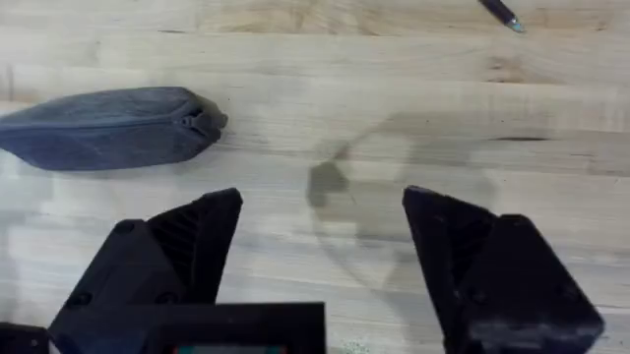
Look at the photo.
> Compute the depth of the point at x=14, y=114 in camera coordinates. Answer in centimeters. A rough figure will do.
35 centimeters.
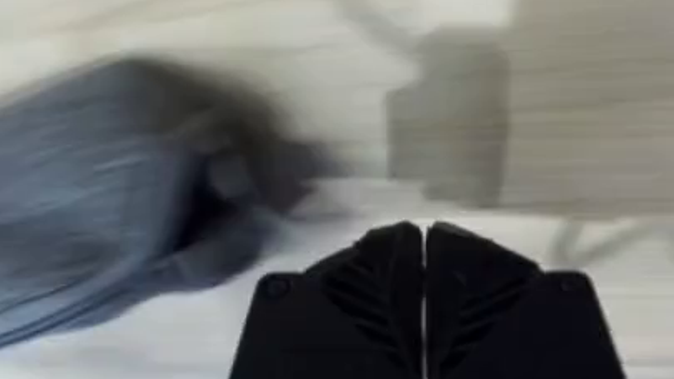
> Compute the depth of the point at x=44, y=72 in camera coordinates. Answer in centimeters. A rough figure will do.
25 centimeters.
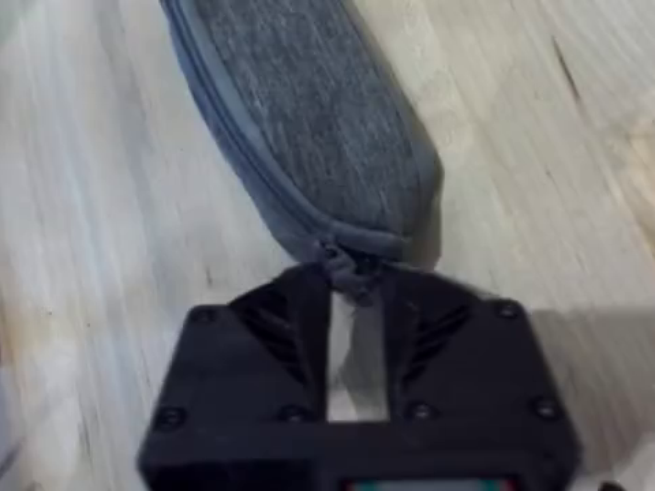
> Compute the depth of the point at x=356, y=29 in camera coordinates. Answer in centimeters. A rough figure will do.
23 centimeters.
